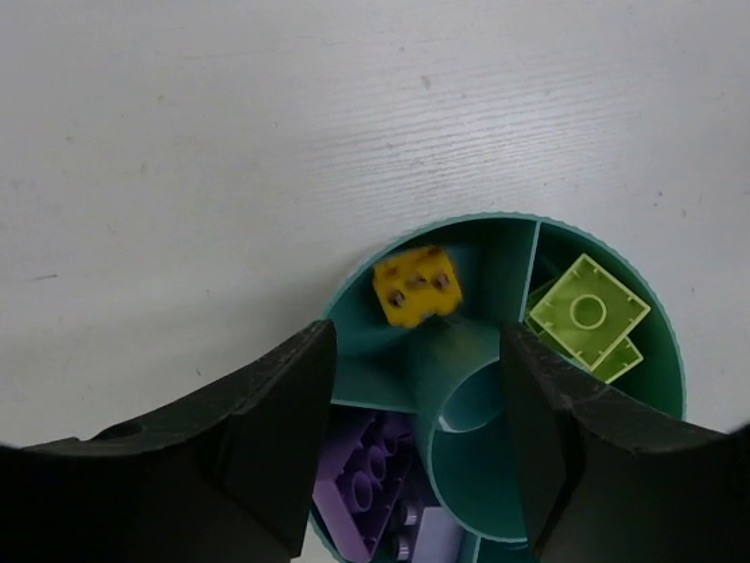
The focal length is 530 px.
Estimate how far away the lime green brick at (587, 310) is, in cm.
19.3
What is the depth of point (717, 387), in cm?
31.2
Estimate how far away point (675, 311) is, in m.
0.30
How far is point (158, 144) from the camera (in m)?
0.25
